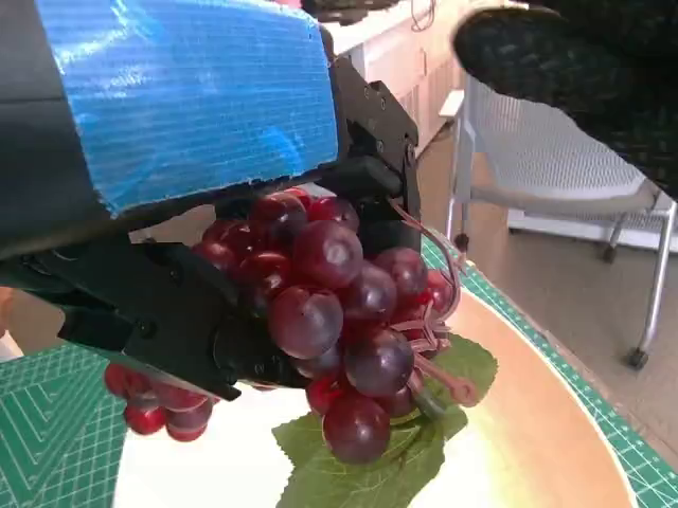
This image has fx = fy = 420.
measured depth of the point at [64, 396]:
0.334 m
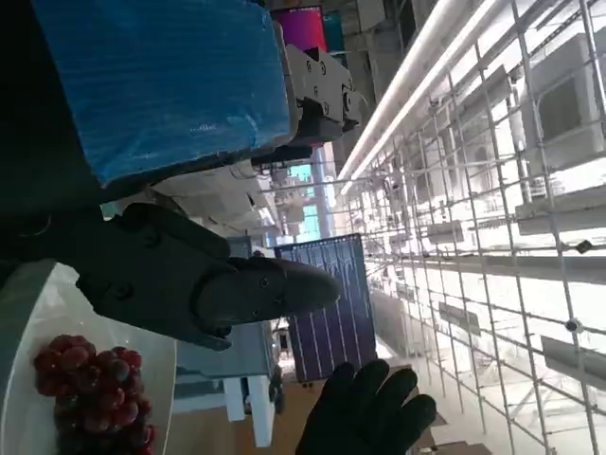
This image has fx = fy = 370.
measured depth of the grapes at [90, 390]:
0.276 m
